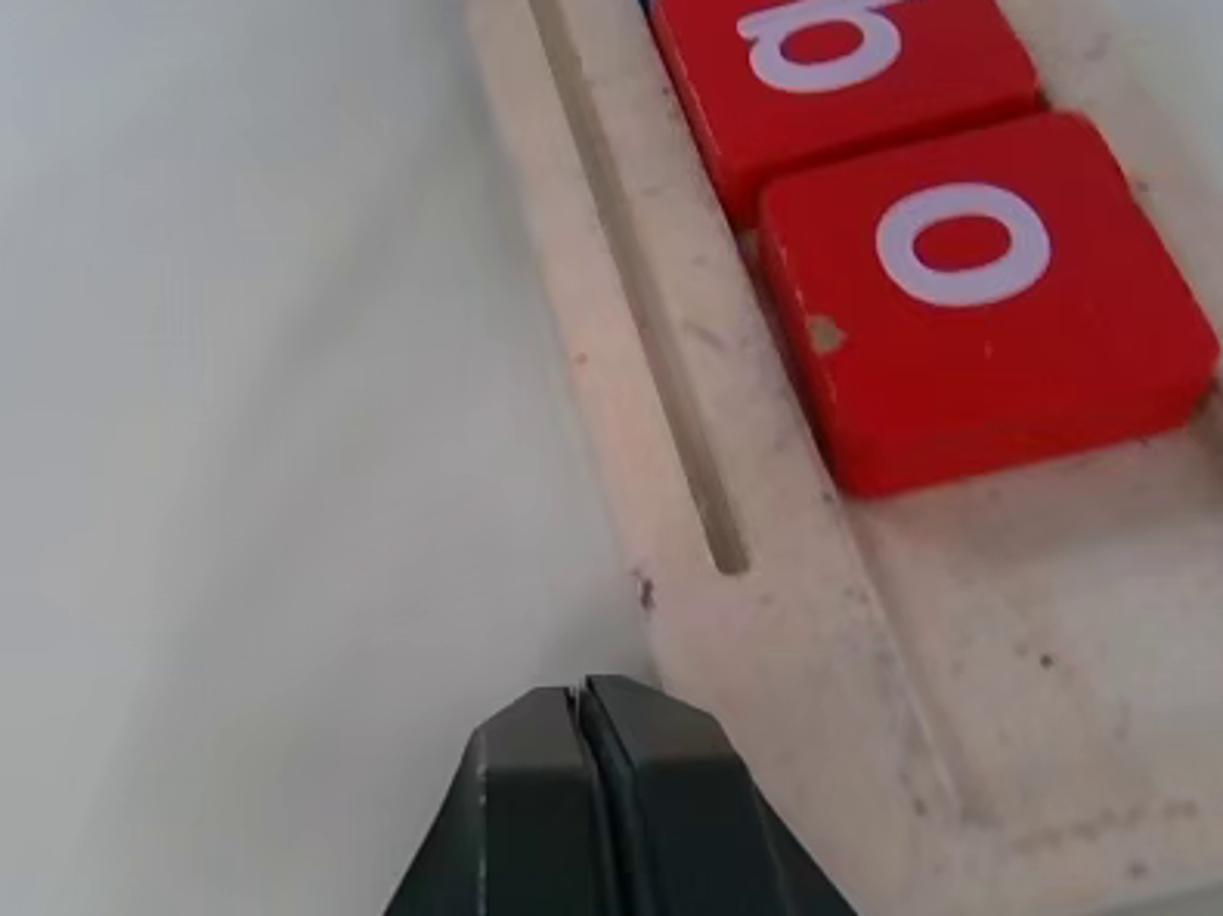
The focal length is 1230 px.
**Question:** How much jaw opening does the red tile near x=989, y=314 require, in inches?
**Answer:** Approx. 1.2in

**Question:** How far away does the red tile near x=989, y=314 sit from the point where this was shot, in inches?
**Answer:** Approx. 4.1in

